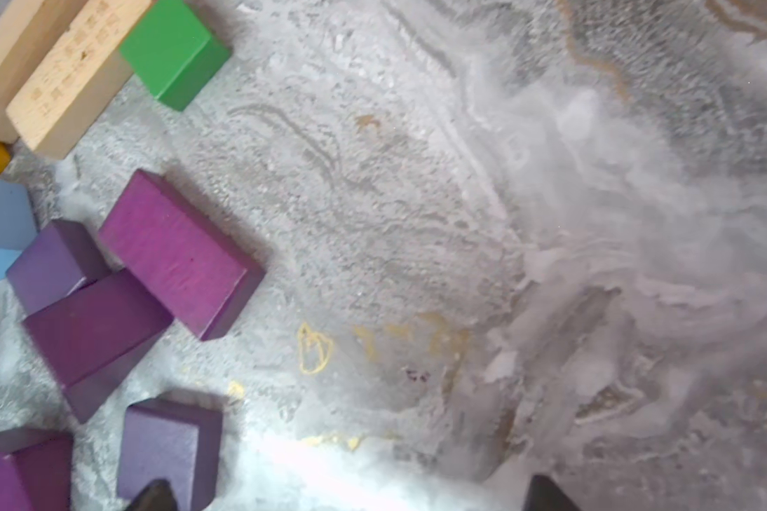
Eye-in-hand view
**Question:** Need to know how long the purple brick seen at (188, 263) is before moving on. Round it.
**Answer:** 6 centimeters

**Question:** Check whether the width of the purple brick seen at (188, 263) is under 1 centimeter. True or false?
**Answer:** False

